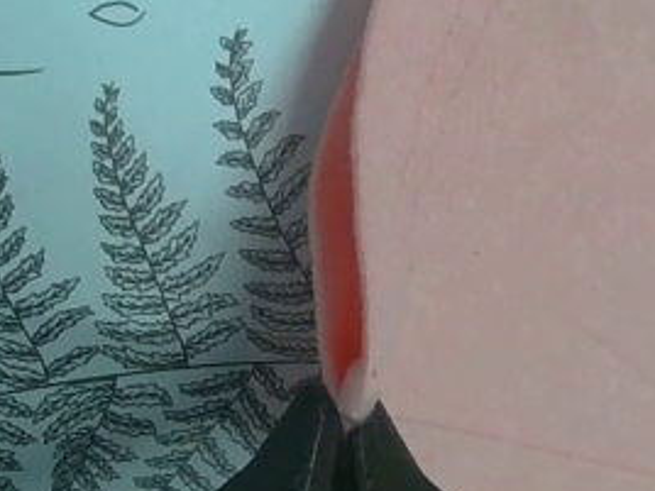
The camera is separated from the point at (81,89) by 128 millimeters.
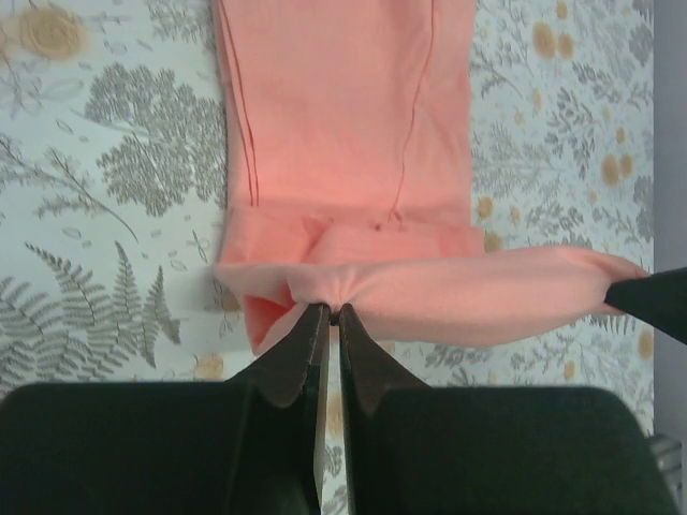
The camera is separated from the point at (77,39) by 235 millimeters.
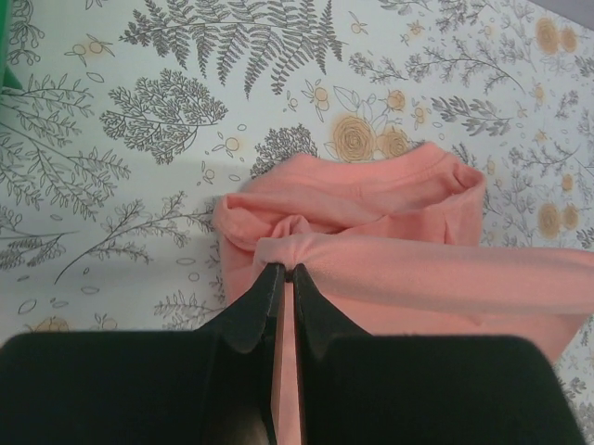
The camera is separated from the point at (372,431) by 29 millimeters.
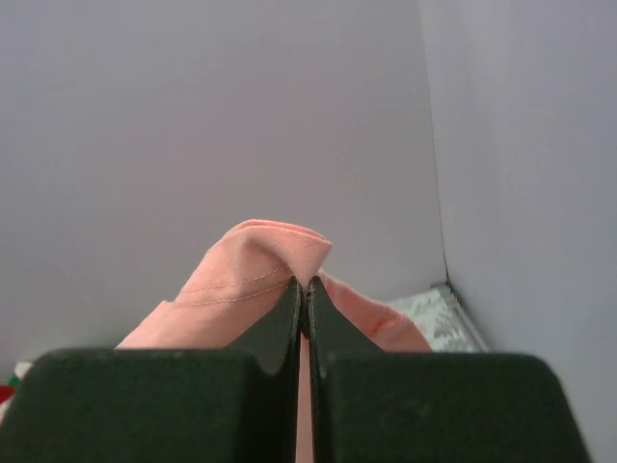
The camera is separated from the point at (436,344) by 754 millimeters.
